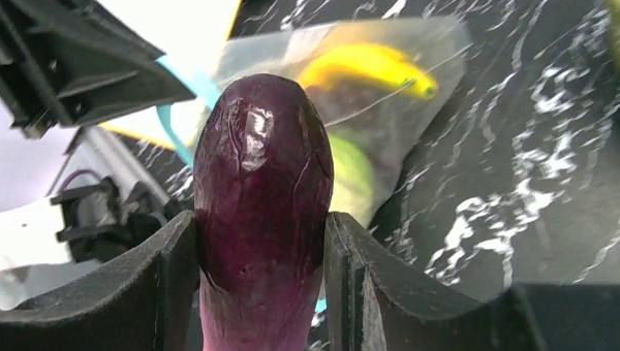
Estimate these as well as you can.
what is distance of pixel (117, 11) to the camera
Answer: The depth is 57.6 cm.
I wonder if pixel (422, 181) is further away from the camera than pixel (116, 179).
Answer: no
Distance from pixel (422, 181) to pixel (568, 109)?
Answer: Just about 13.6 cm.
I want to know how far pixel (116, 179) is from pixel (117, 11).
Answer: Best guess: 25.8 cm.
Let me know how far beyond pixel (395, 104) pixel (143, 158) sits along the viewing direction.
Answer: I'd say 28.3 cm.
please estimate depth for pixel (568, 109)
Answer: 38.1 cm or so.
Based on this photo, what's the distance between pixel (143, 158) and pixel (395, 104)?
Answer: That's roughly 43.3 cm.
What depth does the camera see pixel (410, 192) at?
Answer: Close to 43.9 cm.
